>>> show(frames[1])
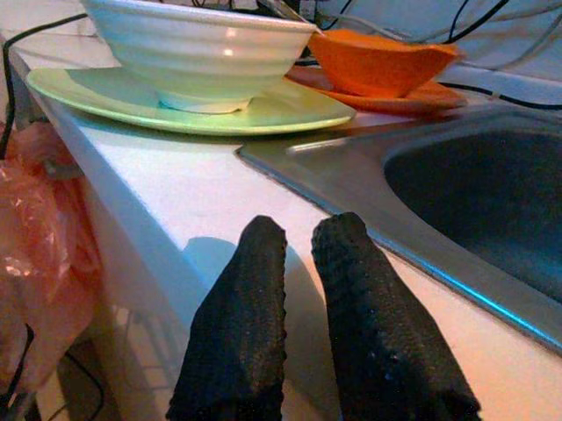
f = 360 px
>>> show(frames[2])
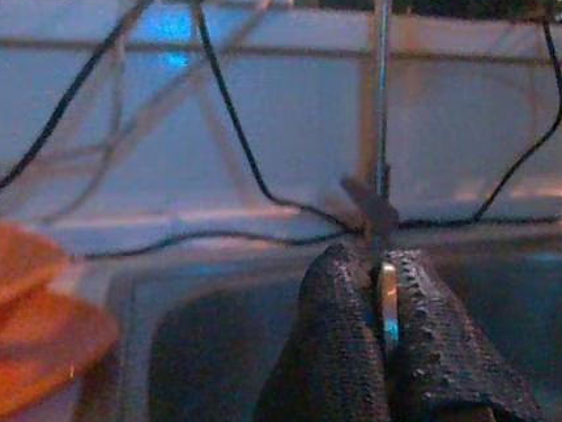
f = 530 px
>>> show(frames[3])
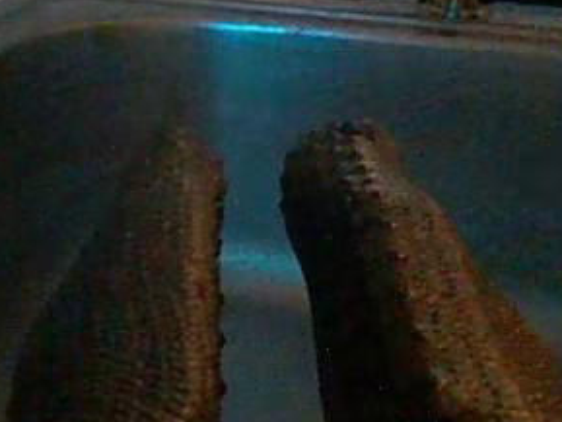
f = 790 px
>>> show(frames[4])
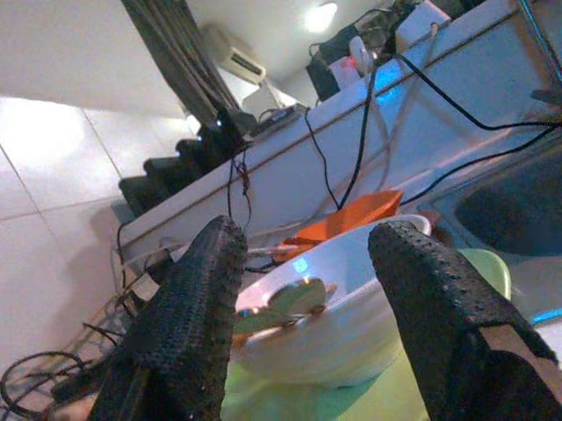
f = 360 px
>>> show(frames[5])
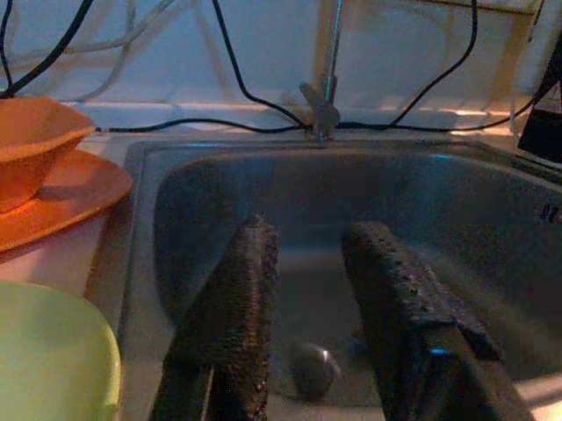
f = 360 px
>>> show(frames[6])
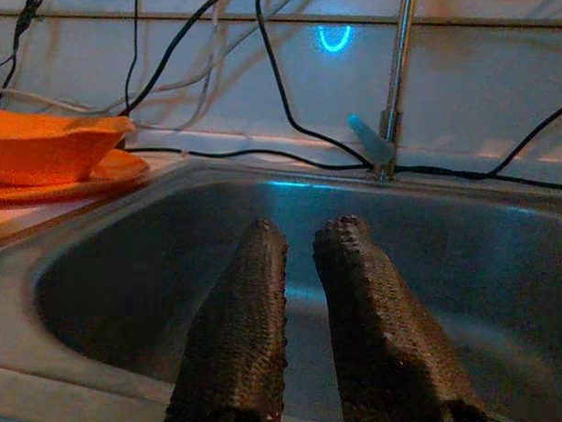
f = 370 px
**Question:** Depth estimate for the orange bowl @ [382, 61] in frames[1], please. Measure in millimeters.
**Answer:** 313

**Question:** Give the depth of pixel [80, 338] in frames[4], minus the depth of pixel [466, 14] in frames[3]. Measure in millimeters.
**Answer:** 192

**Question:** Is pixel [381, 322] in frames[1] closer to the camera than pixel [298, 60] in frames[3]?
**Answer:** yes

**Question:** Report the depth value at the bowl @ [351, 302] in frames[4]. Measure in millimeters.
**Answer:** 155

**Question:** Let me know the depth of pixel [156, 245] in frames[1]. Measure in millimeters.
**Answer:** 140

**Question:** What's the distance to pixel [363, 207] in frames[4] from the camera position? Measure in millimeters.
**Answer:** 457

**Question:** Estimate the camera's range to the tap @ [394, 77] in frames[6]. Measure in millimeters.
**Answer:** 435

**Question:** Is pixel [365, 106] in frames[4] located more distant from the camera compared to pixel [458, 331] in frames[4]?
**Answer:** yes

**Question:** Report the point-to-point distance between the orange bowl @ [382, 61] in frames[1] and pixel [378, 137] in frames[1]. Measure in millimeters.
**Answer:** 99

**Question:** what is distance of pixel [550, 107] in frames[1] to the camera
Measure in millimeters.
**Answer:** 428

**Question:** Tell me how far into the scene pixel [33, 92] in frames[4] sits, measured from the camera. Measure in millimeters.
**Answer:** 829

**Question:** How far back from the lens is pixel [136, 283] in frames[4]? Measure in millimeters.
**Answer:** 641

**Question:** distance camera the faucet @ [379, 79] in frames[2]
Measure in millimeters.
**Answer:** 500

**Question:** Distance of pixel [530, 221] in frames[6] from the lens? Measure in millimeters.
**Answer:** 352

